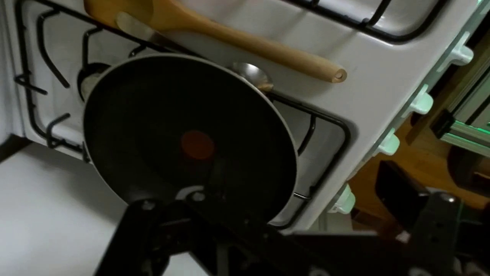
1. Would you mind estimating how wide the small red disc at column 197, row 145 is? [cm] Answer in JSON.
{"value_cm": 4.7}
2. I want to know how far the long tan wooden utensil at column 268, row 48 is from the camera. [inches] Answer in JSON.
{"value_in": 12.1}
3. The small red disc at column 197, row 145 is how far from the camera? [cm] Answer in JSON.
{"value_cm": 37.5}
